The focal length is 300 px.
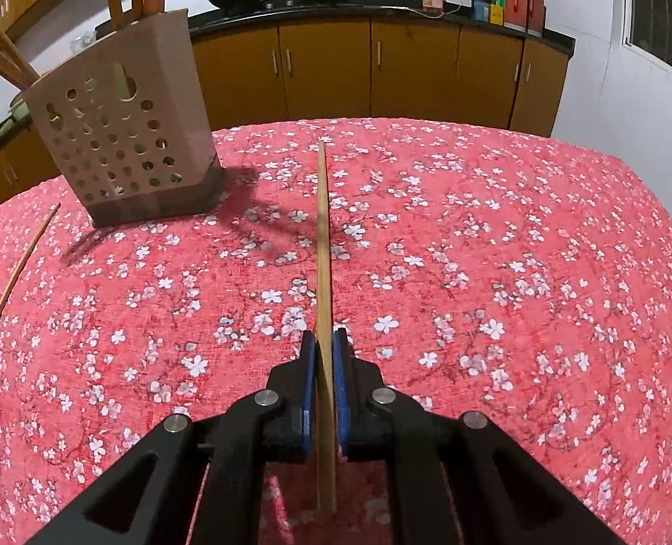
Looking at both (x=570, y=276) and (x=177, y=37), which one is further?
(x=570, y=276)

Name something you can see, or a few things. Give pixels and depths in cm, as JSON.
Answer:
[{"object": "beige perforated utensil holder", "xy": [129, 142], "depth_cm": 14.3}]

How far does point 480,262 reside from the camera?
16.0 centimetres

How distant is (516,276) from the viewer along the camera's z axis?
153 mm

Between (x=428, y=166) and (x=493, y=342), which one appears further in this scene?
(x=428, y=166)

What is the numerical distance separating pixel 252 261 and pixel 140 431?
0.111 meters

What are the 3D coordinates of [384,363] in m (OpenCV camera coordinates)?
(0.021, 0.040, 0.124)

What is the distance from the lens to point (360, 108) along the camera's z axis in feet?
3.910

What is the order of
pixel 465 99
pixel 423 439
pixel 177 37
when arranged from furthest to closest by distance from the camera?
pixel 465 99
pixel 177 37
pixel 423 439

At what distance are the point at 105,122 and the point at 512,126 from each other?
176.1 cm

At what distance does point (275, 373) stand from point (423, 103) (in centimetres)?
143.8

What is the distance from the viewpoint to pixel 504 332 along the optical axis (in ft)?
0.427

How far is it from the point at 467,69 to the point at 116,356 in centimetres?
153.6

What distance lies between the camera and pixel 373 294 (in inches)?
5.84

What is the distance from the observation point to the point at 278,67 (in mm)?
992

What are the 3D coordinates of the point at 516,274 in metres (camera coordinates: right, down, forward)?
(0.109, 0.002, 0.154)

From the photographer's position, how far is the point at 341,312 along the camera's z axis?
142 millimetres

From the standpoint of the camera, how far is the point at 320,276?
0.151 meters
